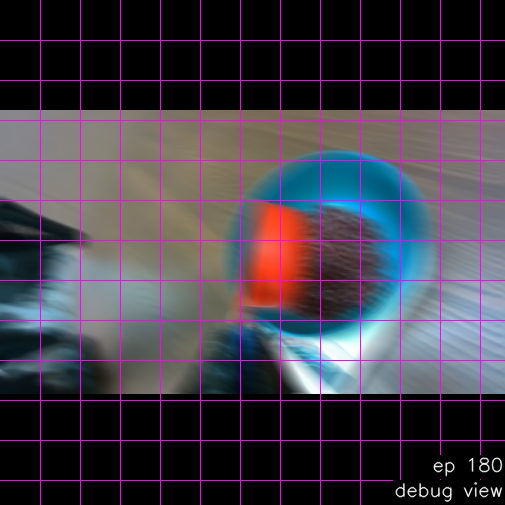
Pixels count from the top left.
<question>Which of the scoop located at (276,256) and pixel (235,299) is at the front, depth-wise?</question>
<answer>scoop located at (276,256)</answer>
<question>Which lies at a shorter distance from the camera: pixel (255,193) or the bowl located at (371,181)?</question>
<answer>bowl located at (371,181)</answer>
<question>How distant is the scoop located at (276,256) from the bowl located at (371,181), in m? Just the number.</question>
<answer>0.153</answer>
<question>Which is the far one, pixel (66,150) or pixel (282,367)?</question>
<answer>pixel (66,150)</answer>
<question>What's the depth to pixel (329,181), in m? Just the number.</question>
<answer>0.264</answer>
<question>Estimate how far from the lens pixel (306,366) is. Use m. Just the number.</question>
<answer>0.267</answer>
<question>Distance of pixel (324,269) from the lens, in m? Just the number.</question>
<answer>0.248</answer>
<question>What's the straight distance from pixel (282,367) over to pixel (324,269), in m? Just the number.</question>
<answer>0.193</answer>
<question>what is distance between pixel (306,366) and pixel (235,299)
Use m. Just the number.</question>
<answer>0.144</answer>
